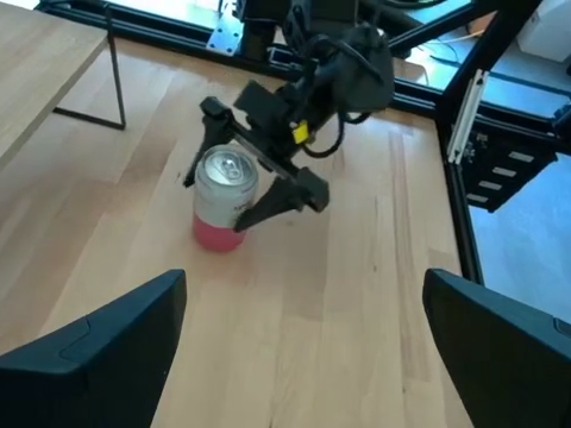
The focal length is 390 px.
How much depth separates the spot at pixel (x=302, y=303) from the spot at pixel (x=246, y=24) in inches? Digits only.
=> 7.9
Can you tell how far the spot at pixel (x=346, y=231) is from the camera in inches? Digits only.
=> 20.8
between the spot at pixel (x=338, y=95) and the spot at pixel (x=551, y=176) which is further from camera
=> spot at pixel (x=551, y=176)
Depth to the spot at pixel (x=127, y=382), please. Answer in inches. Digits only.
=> 2.8
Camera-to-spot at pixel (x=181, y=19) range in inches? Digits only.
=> 28.1
